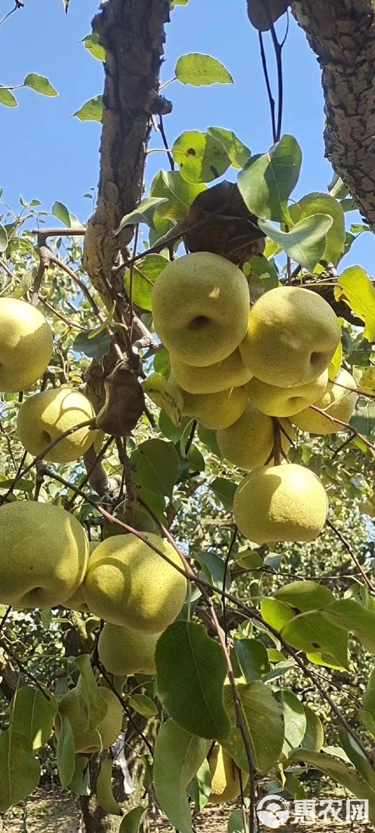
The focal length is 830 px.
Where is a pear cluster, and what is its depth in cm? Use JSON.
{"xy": [254, 385], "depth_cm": 72.9}
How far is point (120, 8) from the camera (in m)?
0.704
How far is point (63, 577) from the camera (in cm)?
67.2
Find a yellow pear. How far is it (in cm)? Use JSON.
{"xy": [201, 308], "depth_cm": 64.7}
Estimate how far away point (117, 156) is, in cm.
79.6
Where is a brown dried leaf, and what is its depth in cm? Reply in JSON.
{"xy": [223, 225], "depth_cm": 68.8}
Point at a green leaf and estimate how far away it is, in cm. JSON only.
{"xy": [191, 679], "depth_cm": 61.1}
